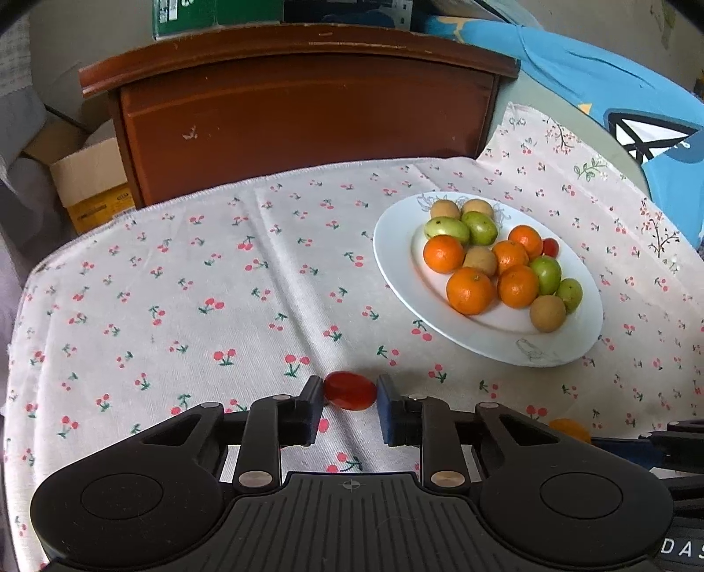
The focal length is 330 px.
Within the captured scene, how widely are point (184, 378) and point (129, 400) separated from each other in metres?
0.04

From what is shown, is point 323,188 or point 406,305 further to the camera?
point 323,188

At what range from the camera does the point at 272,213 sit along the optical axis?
0.927 ft

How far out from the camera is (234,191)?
0.996 ft

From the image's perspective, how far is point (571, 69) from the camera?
0.25m

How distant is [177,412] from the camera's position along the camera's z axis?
157 mm

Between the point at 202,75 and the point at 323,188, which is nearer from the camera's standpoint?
the point at 202,75

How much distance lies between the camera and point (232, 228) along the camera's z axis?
268 mm

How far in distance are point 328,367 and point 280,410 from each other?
0.275 ft

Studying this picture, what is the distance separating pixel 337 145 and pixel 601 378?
33.8 centimetres

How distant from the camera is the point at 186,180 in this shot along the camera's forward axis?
28.3cm

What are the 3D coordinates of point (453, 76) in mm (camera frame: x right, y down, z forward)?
(120, -272, 310)

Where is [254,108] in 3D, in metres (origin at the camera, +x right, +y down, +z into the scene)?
(-0.094, -0.186, 0.262)

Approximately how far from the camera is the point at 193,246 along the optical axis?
249 millimetres

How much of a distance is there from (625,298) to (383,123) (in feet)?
1.06

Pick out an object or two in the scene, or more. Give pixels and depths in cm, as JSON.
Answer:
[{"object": "red cherry tomato", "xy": [351, 390], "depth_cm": 16.2}, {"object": "dark wooden headboard", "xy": [304, 119], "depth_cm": 29.4}, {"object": "plate", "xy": [396, 269], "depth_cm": 22.8}, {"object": "cloth", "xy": [198, 286], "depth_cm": 22.1}, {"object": "cardboard box", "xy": [88, 185], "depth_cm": 31.5}]

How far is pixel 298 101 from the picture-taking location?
10.84 inches

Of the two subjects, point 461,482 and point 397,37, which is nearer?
point 461,482
